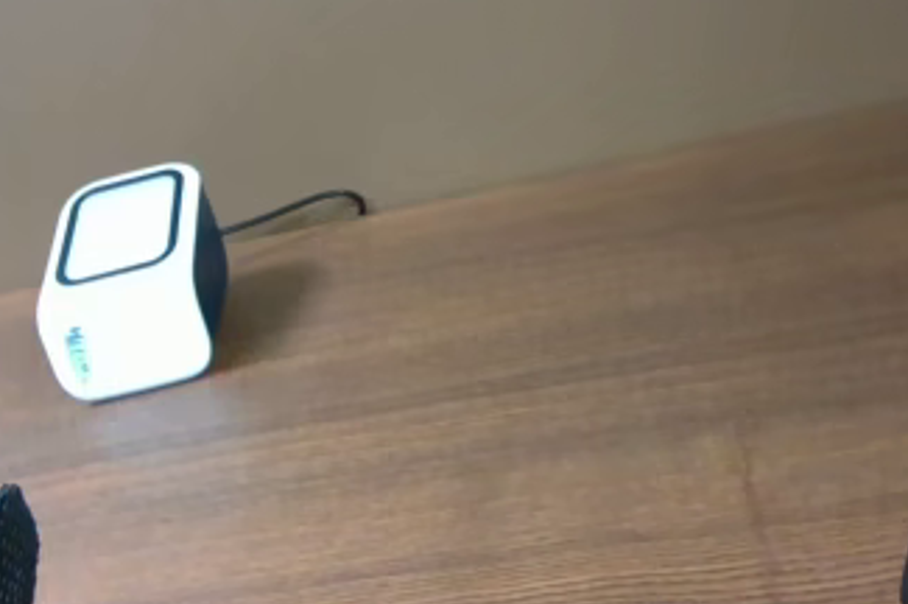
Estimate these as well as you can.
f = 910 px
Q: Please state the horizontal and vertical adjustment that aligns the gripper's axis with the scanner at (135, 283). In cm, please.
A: left: 18.2 cm / down: 16.8 cm
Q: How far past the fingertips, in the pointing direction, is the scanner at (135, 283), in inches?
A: approximately 13.8 in
